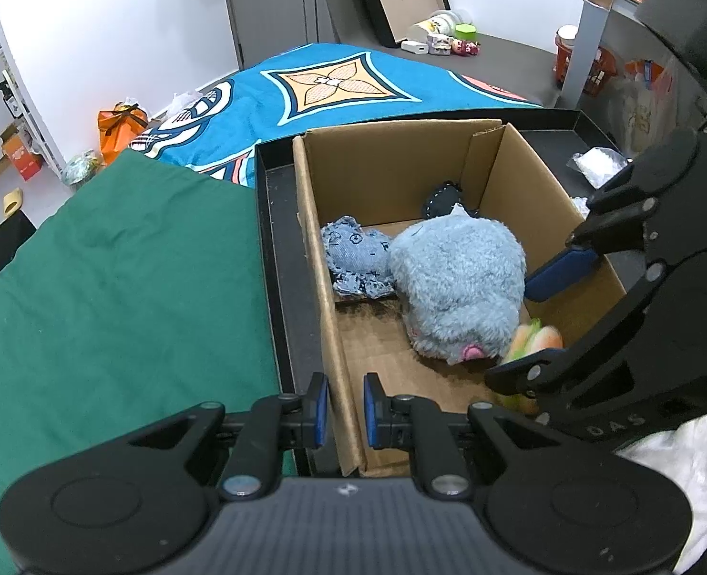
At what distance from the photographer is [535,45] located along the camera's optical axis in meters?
0.692

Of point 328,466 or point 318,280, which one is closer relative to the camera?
point 318,280

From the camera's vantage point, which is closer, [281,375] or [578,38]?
[281,375]

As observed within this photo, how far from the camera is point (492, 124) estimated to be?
224 mm

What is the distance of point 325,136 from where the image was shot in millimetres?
214

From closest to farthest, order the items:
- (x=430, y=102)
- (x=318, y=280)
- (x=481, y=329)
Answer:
(x=318, y=280) → (x=481, y=329) → (x=430, y=102)

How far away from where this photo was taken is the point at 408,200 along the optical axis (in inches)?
10.63

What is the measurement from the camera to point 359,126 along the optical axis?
214mm

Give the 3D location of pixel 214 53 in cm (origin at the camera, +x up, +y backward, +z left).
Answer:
(104.9, -124.5, 61.1)

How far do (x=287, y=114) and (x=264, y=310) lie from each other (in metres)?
0.285

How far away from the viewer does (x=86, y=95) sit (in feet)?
2.839

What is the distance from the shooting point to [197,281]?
28.2 centimetres

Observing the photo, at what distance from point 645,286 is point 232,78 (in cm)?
59.4

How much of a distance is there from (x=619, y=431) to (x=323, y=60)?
1.993 ft

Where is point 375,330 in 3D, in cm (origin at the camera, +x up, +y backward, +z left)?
(-2.9, -23.8, -1.5)

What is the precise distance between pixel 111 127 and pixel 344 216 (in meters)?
1.183

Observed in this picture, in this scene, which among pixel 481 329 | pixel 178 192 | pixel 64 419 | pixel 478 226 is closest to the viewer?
pixel 481 329

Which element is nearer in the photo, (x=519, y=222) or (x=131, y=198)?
(x=519, y=222)

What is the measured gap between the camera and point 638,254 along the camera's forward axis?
10.96 inches

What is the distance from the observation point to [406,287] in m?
0.193

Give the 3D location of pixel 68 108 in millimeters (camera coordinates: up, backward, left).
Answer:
(649, -831, 1008)

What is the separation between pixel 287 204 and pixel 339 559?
304mm

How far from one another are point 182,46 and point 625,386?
164.0 cm
